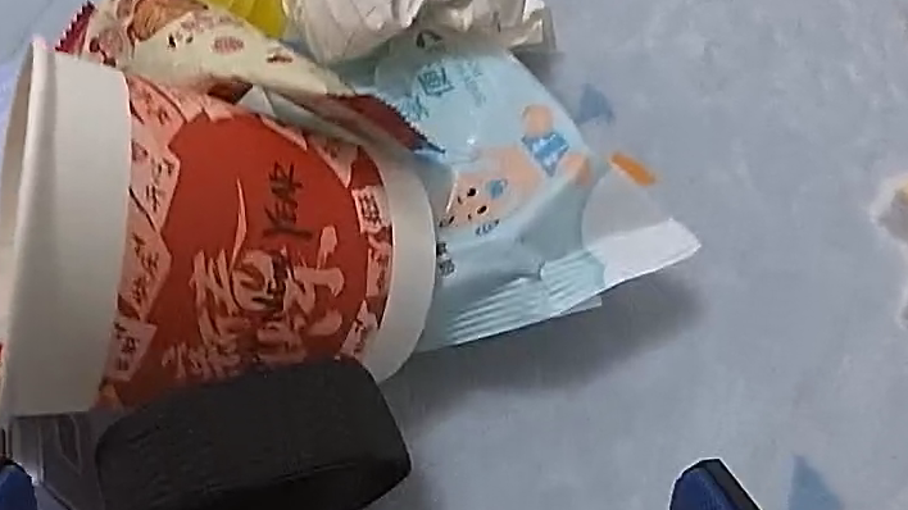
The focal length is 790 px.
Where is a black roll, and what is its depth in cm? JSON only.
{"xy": [254, 464], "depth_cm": 12.5}
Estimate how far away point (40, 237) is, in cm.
11.0
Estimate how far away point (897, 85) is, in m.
0.219
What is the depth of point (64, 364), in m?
0.119
